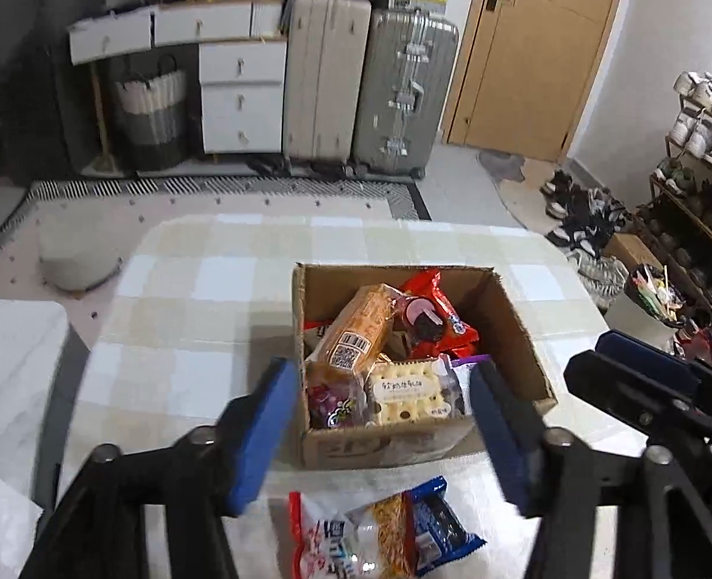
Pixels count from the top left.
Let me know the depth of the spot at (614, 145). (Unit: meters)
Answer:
1.87m
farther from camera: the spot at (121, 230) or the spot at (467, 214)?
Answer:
The spot at (467, 214)
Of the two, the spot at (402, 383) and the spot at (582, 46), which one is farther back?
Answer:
The spot at (582, 46)
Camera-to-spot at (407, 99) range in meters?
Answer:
1.50m
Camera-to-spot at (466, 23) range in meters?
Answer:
1.62m
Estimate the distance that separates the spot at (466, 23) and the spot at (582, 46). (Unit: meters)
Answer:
0.89m
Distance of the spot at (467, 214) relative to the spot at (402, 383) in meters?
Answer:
1.53m
